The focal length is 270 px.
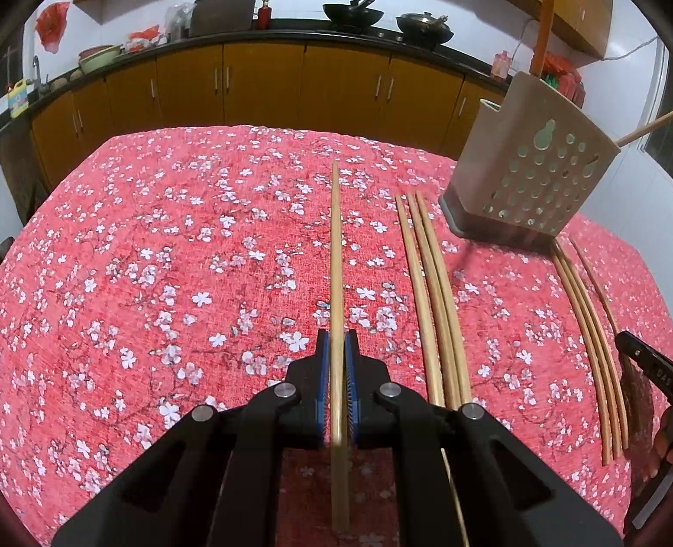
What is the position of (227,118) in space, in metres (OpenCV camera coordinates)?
(-0.540, -0.764, 1.080)

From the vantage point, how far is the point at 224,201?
0.19 meters

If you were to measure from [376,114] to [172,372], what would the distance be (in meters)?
1.32

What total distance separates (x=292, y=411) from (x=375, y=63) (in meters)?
1.29

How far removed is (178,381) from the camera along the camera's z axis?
10.3cm

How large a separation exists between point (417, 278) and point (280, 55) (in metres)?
1.22

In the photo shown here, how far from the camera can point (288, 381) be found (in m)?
0.09

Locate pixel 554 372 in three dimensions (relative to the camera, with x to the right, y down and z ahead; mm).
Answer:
(153, 70, 131)

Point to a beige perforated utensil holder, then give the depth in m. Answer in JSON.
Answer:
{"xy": [535, 181], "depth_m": 0.154}

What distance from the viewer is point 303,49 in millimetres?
846

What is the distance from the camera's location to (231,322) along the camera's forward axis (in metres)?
0.13

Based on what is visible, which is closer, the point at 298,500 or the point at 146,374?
the point at 298,500

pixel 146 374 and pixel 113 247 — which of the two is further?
pixel 113 247

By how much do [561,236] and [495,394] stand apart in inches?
10.43

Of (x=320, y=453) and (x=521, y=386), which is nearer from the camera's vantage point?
(x=320, y=453)

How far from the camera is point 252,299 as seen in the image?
13.8cm

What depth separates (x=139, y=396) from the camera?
9.3cm

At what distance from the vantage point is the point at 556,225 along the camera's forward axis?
18.9 cm

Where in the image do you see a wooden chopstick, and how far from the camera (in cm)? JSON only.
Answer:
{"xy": [336, 259], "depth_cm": 15.9}
